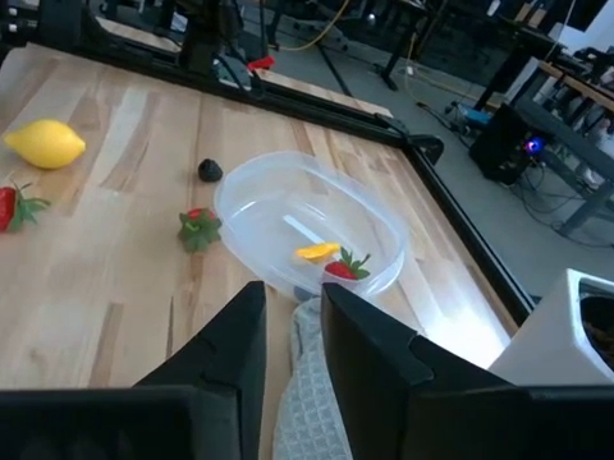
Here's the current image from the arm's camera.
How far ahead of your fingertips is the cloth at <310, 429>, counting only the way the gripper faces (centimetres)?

7.4 cm

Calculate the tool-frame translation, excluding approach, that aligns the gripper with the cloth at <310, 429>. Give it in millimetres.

13 mm to the right, 122 mm down

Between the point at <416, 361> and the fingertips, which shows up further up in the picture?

the fingertips

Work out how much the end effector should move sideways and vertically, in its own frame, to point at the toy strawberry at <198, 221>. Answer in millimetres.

66 mm to the left, 60 mm down

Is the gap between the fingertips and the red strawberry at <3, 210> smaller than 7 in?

no

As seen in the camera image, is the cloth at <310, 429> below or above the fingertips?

below

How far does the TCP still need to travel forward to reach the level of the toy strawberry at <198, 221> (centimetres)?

22.9 cm

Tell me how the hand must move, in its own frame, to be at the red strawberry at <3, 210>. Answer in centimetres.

19.6 cm to the left, 3.5 cm down, 18.3 cm forward

